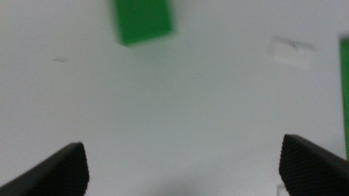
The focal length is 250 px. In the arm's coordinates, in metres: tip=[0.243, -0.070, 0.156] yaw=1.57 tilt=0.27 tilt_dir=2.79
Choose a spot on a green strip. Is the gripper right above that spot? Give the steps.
Green strip: pixel (345, 92)
Where the gripper would land: (166, 113)
Error right in the picture ≈ 0.209 m
Error up in the picture ≈ 0.021 m
Picture right, in the arm's axes = (cos(yaw), sin(yaw)) = (cos(1.57), sin(1.57)) = (0.001, 1.000)
Picture up, in the arm's axes = (-sin(yaw), cos(yaw)) = (-1.000, 0.001)
Move = error right * picture right + error up * picture up = 0.209 * (0.001, 1.000) + 0.021 * (-1.000, 0.001) = (-0.021, 0.209) m
Target = tip + move = (0.243, -0.070) + (-0.021, 0.209) = (0.222, 0.139) m
Distance to move = sqrt((-0.021)^2 + 0.209^2) = 0.210 m
Lined up (within 0.02 m)? 0.210 >= 0.02, so no
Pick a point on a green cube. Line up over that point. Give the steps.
Green cube: pixel (143, 20)
Where the gripper would land: (166, 113)
Error right in the picture ≈ -0.023 m
Error up in the picture ≈ 0.090 m
Picture right, in the arm's axes = (cos(yaw), sin(yaw)) = (cos(1.57), sin(1.57)) = (0.001, 1.000)
Picture up, in the arm's axes = (-sin(yaw), cos(yaw)) = (-1.000, 0.001)
Move = error right * picture right + error up * picture up = -0.023 * (0.001, 1.000) + 0.090 * (-1.000, 0.001) = (-0.090, -0.023) m
Target = tip + move = (0.243, -0.070) + (-0.090, -0.023) = (0.153, -0.093) m
Distance to move = sqrt((-0.090)^2 + (-0.023)^2) = 0.093 m
Lined up to begin with (within 0.02 m)? 0.093 >= 0.02, so no
